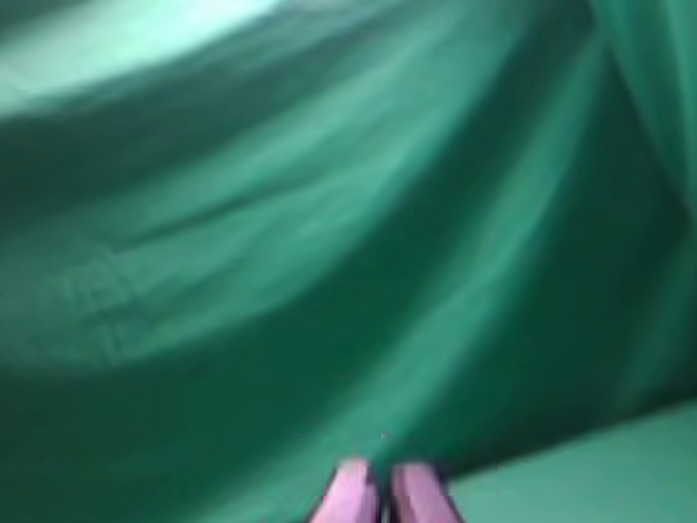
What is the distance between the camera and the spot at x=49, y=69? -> 63.6 cm
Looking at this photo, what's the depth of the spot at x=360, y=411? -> 72.4 cm
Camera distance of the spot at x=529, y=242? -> 69.5 cm
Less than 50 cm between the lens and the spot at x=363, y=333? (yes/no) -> no
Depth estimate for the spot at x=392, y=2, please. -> 66.2 cm
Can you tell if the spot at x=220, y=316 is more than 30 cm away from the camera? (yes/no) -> yes
